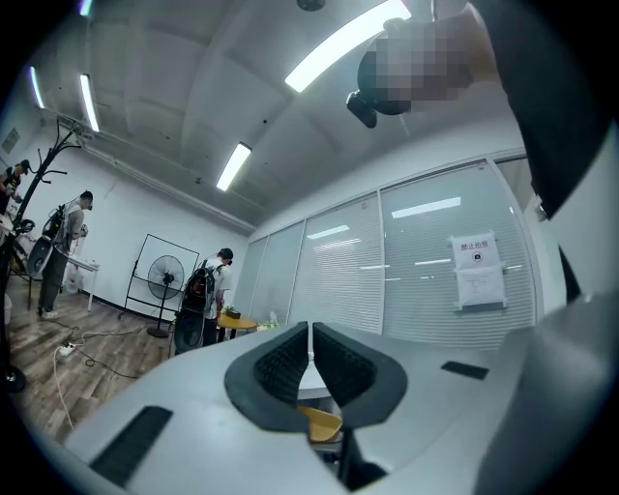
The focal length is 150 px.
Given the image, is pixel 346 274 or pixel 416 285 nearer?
pixel 416 285

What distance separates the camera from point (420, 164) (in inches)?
44.86

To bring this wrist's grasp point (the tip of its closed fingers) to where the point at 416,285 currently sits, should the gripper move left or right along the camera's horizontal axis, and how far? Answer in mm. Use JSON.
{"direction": "right", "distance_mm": 776}

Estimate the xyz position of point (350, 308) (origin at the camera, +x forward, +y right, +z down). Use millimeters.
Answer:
(1235, 369, 556)

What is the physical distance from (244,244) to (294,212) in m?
2.154

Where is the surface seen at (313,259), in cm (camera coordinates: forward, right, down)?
(179.9, 5.1, 15.1)

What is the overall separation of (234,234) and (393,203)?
3.812m

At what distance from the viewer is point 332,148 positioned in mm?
2217

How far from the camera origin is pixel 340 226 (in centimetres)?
164.9

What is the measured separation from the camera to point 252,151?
100.16 inches

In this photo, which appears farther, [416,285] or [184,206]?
[184,206]

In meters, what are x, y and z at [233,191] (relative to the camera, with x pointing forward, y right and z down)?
(2.940, -1.704, -1.248)

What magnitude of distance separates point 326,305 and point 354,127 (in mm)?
2503

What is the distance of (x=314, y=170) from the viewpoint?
101.28 inches

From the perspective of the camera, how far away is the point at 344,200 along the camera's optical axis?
169.3 cm

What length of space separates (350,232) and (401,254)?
0.592m

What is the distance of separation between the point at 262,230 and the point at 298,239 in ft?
5.074

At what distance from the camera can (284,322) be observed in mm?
1801

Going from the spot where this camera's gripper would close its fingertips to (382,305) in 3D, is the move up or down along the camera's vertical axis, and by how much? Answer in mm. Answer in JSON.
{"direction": "down", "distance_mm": 400}

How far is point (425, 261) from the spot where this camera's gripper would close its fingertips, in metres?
1.177

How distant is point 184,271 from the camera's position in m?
2.752

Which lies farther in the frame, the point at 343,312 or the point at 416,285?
the point at 343,312

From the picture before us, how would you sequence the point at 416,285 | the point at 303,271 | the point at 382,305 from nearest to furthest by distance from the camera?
the point at 416,285, the point at 382,305, the point at 303,271

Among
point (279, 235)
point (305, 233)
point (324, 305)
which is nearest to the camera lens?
point (324, 305)

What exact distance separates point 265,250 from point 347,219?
1908 millimetres

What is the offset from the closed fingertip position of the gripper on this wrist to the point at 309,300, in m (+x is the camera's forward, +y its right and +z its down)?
(1.510, -0.005, 0.554)

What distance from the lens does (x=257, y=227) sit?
12.083 ft
